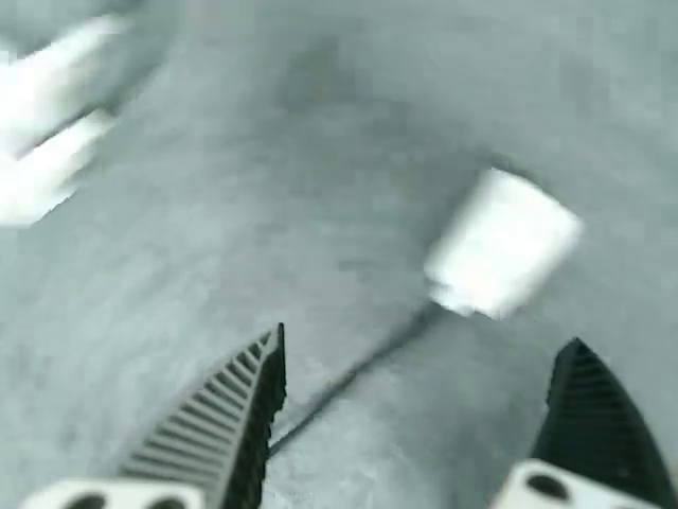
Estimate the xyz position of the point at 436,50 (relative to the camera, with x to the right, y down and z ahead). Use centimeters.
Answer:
(3.7, -7.0, 16.4)

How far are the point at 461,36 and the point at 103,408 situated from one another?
0.217 meters

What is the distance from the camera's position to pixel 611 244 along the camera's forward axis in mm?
184

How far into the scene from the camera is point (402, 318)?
198 millimetres

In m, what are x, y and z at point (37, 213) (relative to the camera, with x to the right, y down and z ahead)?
(-0.117, -0.017, 0.194)

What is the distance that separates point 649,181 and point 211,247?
0.549 feet

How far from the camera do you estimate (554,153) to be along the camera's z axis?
17.4 cm

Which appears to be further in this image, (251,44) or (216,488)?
(251,44)

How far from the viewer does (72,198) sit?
0.625 feet

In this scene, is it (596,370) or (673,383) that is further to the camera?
(673,383)

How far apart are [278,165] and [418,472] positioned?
15.0cm

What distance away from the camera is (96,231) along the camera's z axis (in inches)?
7.68

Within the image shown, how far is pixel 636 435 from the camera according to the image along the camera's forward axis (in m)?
0.083

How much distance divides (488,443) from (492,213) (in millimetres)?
110

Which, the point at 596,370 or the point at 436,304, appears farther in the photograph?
the point at 436,304

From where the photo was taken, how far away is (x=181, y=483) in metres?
0.077

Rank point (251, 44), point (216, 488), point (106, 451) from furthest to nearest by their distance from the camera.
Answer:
point (106, 451), point (251, 44), point (216, 488)

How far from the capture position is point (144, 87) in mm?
173

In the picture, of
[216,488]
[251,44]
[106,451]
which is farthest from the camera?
[106,451]

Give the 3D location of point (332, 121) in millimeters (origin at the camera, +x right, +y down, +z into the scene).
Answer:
(1, -48, 174)

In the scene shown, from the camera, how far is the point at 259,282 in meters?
0.197

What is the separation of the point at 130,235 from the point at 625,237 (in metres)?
0.193
